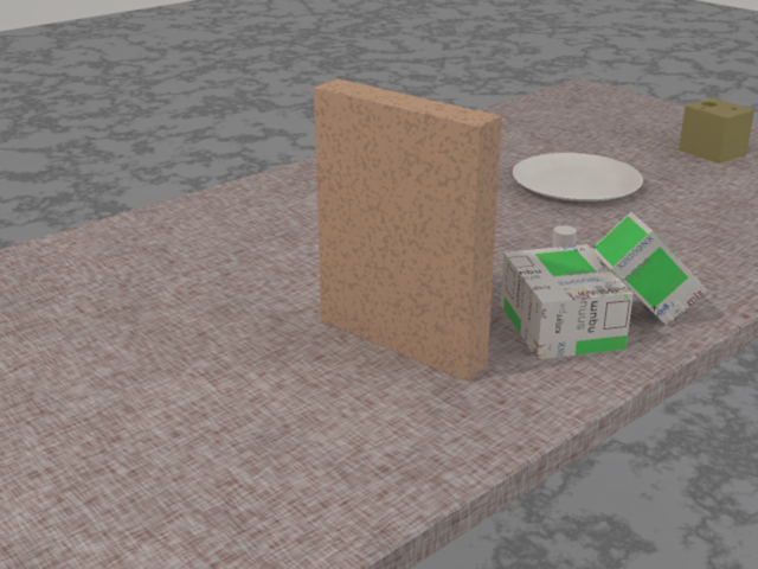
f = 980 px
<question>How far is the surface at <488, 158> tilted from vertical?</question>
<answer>0°</answer>
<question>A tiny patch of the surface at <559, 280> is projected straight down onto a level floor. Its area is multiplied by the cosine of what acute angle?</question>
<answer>0°</answer>
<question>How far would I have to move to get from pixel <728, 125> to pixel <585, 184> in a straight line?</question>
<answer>21.8 cm</answer>
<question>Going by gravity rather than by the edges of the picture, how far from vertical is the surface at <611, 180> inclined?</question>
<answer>89°</answer>
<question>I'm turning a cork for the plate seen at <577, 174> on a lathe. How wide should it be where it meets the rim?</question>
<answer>15.7 cm</answer>
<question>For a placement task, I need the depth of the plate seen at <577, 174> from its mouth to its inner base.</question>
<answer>1.0 cm</answer>
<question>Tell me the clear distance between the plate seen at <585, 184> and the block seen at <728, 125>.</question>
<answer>12.6 cm</answer>
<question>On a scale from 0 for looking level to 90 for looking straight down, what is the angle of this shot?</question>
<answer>27°</answer>
